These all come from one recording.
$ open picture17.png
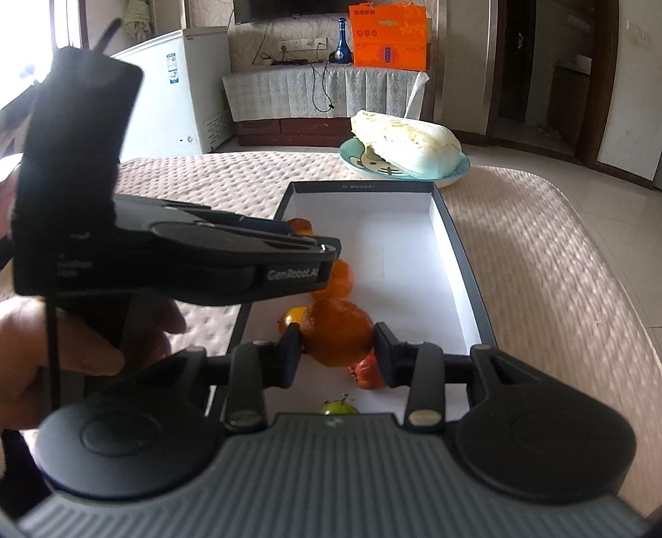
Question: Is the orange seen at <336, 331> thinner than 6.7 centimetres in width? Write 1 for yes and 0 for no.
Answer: 1

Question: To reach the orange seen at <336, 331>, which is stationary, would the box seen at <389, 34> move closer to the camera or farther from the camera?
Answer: closer

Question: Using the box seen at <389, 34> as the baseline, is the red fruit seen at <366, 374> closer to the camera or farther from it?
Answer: closer

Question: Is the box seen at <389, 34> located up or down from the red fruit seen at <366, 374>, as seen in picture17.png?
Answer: up

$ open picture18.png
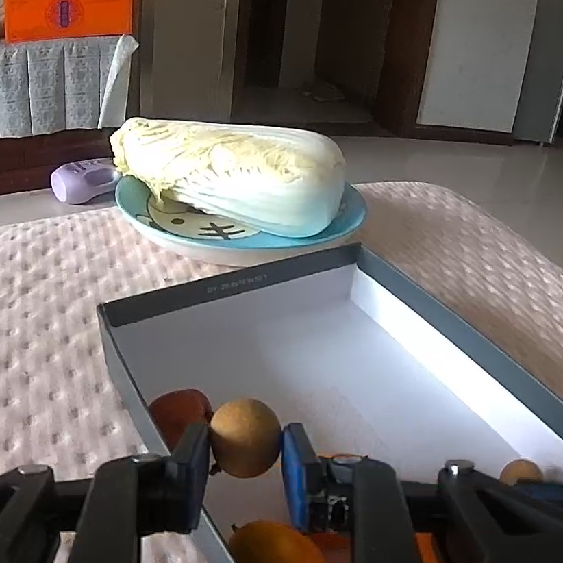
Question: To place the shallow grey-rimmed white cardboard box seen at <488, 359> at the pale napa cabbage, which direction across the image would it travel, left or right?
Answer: left

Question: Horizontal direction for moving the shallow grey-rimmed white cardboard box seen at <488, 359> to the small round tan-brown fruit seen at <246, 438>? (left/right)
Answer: left

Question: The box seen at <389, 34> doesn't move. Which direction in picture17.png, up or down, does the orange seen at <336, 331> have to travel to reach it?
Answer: up

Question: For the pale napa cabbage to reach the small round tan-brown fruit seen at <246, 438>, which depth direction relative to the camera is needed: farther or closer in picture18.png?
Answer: closer

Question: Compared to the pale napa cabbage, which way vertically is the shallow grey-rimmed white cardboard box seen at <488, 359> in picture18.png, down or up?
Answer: down

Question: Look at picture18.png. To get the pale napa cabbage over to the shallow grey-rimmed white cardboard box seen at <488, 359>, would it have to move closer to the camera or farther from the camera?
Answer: closer

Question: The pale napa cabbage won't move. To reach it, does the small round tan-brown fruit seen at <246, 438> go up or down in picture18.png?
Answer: up

